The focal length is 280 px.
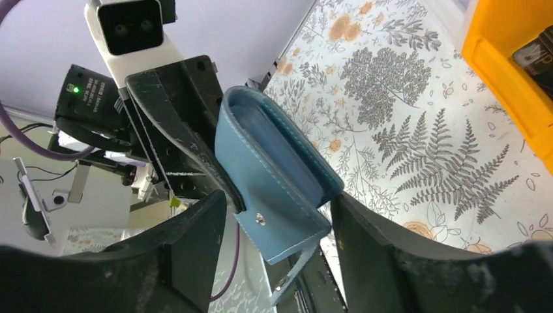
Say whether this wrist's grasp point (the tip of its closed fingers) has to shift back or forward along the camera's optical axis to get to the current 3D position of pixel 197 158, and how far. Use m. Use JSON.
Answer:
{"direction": "forward", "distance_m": 0.037}

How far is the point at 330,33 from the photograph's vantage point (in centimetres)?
49.2

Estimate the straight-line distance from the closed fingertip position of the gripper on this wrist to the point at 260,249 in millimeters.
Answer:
54

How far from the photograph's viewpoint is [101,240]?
208.0 cm

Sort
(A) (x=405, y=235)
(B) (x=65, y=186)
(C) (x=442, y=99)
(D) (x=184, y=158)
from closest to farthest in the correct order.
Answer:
(A) (x=405, y=235) < (D) (x=184, y=158) < (C) (x=442, y=99) < (B) (x=65, y=186)

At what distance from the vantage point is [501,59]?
8.53 inches

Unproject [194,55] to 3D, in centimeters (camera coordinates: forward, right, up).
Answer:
(66.4, -20.2, 24.8)

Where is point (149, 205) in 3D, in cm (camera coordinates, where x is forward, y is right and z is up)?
(274.8, -126.8, -44.4)

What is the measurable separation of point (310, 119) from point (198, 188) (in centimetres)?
29.4

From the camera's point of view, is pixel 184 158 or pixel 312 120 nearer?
pixel 184 158

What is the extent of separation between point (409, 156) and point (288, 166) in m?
0.23

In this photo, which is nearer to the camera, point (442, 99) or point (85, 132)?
point (85, 132)

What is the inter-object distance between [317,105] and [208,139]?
29.2cm

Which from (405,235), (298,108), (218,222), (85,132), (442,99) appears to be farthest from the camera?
(298,108)

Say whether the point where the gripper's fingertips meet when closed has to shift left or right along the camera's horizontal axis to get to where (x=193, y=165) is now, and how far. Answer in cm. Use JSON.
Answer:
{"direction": "left", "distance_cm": 6.2}

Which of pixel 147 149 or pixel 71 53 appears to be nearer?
pixel 147 149

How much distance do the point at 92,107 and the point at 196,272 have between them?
0.23 m

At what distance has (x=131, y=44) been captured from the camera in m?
0.21

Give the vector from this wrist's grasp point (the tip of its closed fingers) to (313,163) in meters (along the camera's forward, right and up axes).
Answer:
(-0.017, 0.017, 0.016)

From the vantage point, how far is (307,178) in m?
0.13

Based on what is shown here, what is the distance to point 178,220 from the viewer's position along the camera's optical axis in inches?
3.87

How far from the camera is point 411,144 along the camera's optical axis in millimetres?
312

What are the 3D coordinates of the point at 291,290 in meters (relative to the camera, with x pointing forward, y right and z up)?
(0.400, 0.018, -0.186)

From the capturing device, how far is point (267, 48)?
69.8 centimetres

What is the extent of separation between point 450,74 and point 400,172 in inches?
4.56

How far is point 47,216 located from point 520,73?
0.81 meters

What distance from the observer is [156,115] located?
19.5cm
